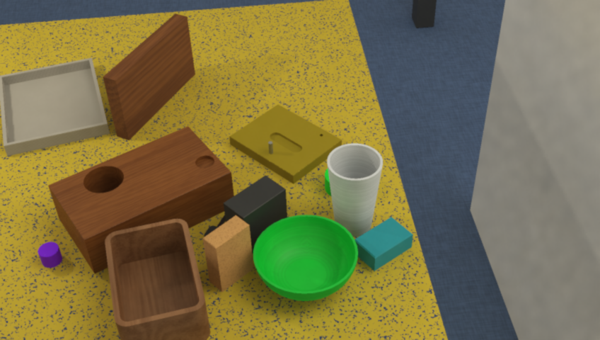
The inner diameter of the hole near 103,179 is 52 millimetres.
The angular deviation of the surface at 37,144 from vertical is 0 deg.
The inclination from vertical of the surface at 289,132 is 90 deg.
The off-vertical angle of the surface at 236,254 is 0 deg.
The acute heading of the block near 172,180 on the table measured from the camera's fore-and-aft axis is 57 deg.
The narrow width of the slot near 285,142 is 18 millimetres.
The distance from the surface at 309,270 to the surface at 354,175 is 136 millimetres.
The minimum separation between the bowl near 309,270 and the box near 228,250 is 4 millimetres.
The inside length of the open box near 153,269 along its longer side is 133 millimetres.
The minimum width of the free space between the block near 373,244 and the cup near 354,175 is 13 millimetres.
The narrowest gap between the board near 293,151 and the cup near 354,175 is 85 millimetres.
